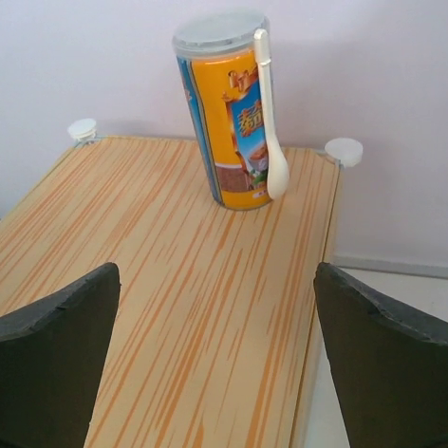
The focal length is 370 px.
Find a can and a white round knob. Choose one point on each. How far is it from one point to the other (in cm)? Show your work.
Can: pixel (213, 45), depth ≈ 23.3 cm
White round knob: pixel (344, 149), depth ≈ 36.1 cm
Difference across the image ≈ 13.1 cm
Depth difference = 36.1 - 23.3 = 12.8 cm
Total distance = sqrt(difference across the image^2 + depth difference^2) = sqrt(13.1^2 + 12.8^2) = 18.3 cm
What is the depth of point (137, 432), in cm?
20.3
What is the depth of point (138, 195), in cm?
36.4
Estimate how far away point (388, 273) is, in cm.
62.7
